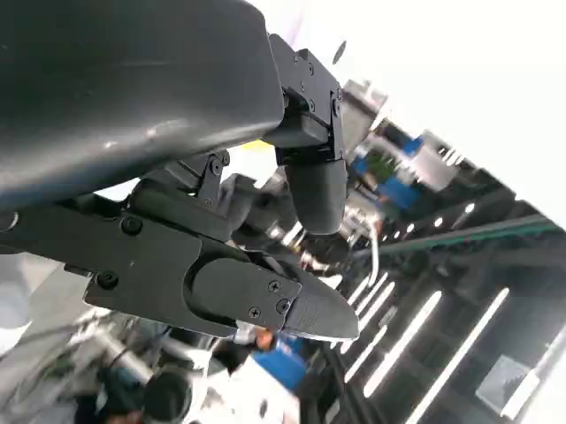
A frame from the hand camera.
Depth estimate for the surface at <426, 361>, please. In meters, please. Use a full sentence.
Looking through the camera, the surface at <426, 361> is about 4.222 m away.
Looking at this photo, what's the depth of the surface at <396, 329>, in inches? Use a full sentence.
The surface at <396, 329> has a depth from the camera of 208.2 in.
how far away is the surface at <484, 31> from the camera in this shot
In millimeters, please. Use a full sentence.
The camera is separated from the surface at <484, 31> by 542 mm.
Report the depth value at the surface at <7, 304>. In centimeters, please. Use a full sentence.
The surface at <7, 304> is at a depth of 33.7 cm.
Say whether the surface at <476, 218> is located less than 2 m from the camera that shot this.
no
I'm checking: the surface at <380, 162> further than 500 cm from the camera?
yes
